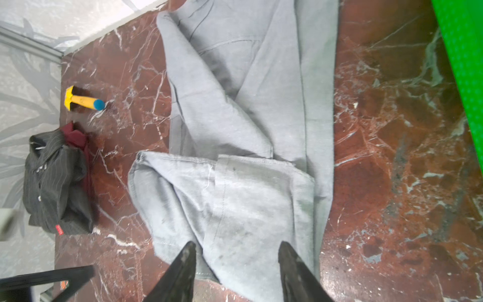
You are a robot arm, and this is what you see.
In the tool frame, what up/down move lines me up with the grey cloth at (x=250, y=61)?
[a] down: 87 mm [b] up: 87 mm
b
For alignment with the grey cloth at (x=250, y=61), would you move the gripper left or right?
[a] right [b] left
a
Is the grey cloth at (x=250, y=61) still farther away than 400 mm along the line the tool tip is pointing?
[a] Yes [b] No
b
